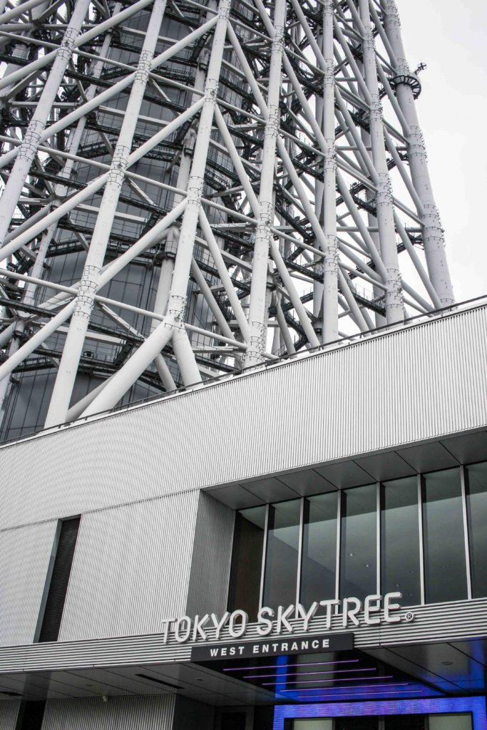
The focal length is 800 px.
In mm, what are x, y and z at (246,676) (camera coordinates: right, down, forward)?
(79, 8623, 22219)

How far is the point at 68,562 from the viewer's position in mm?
27062

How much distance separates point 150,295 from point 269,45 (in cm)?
2260

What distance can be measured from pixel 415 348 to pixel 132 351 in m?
28.9

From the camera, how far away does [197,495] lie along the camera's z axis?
24.9 m

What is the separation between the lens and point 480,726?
19.9 meters

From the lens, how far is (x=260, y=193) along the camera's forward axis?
4647 cm

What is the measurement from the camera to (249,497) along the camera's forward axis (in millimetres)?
25219

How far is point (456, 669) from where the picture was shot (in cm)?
1928

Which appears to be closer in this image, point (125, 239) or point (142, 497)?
point (142, 497)

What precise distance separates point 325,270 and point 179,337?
45.6 feet

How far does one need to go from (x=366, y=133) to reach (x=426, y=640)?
56.7m

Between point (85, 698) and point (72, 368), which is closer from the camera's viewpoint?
point (85, 698)

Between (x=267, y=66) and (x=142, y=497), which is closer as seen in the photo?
(x=142, y=497)

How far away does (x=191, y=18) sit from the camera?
64500 millimetres

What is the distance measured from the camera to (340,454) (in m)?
22.5

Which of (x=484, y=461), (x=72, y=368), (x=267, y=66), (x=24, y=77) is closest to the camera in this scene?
(x=484, y=461)

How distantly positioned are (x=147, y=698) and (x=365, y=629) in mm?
9516

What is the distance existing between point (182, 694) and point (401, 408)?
443 inches

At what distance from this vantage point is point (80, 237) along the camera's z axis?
52.4m

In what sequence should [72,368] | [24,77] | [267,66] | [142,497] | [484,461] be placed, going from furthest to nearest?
[267,66] > [24,77] > [72,368] > [142,497] > [484,461]

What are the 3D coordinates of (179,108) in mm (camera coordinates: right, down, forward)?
(-4416, -17640, 55312)

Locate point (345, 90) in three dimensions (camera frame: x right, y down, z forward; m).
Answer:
(7.64, -20.53, 60.19)
